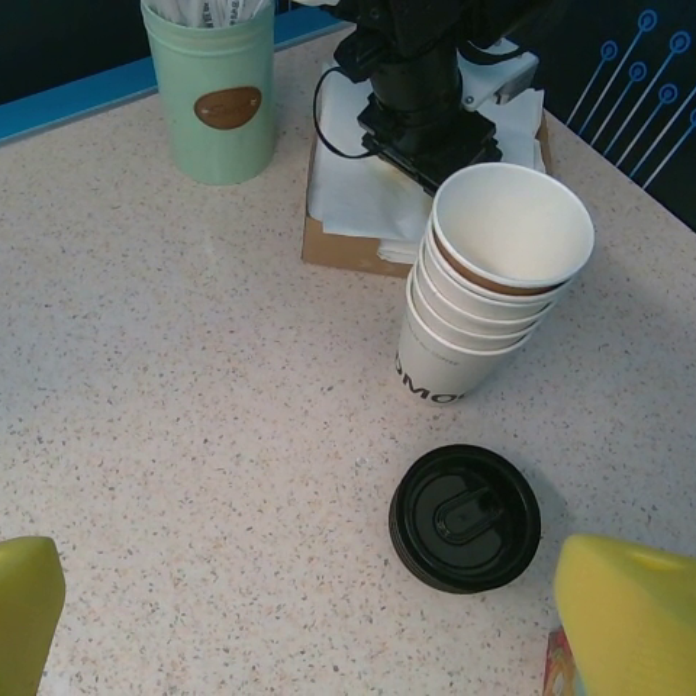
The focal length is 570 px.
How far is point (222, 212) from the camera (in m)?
0.536
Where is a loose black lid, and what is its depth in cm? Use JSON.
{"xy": [464, 516], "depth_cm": 36.7}
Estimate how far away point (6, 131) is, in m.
0.590
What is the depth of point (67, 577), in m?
0.373
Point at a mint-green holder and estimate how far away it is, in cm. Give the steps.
Position in the image: (213, 93)
Edge pixels: (159, 93), (271, 92)
Apparent span = sqrt((271 - 159)^2 + (93 - 92)^2) = 112 px
Actual span ≈ 9.6 cm
Distance = focal length * actual span / apparent span = 570 * 9.6 / 112 = 48.9 cm
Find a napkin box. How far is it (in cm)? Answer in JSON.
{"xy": [342, 244], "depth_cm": 47.6}
